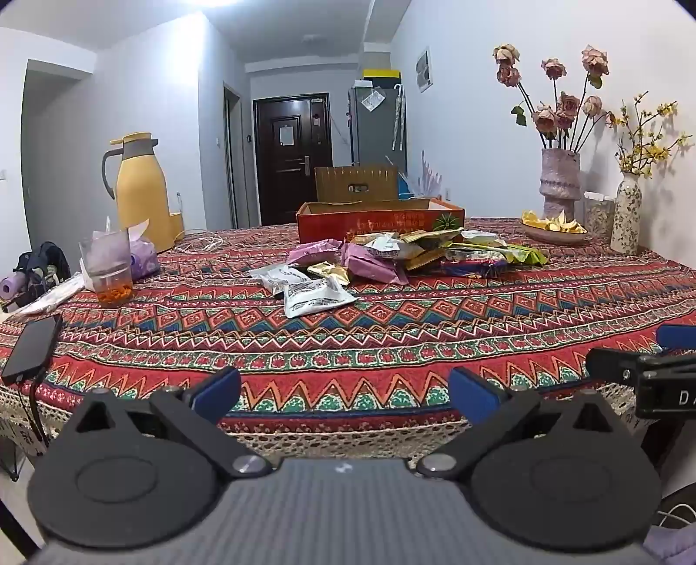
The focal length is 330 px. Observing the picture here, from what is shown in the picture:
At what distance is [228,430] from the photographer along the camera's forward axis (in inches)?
7.90

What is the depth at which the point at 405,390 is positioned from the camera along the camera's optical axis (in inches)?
8.73

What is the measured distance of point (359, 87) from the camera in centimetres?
287.4

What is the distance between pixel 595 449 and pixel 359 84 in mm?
3548

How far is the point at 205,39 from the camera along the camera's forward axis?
91.69 inches

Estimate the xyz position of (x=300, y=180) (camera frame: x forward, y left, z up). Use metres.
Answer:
(4.856, 0.704, 1.718)

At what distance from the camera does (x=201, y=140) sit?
2635 millimetres

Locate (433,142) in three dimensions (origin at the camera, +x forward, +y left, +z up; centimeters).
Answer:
(230.2, -68.3, 115.9)

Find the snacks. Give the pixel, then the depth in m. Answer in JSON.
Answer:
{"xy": [391, 257], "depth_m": 0.429}

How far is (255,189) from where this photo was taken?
4.761 metres

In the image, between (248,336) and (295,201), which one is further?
(295,201)

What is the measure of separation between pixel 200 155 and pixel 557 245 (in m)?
2.939

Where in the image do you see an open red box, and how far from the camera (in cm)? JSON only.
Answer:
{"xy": [378, 219], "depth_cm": 60.3}

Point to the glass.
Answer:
(108, 270)

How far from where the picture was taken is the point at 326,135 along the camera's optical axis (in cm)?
463.4

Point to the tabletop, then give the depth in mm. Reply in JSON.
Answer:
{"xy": [348, 339], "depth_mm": 299}

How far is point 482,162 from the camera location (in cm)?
154.6

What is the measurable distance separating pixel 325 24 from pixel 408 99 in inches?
59.36

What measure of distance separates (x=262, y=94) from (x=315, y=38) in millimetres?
1385

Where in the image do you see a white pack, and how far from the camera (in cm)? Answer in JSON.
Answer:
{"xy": [315, 298], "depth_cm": 36.8}

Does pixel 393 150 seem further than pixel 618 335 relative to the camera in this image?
Yes

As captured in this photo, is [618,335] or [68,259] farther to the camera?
[68,259]
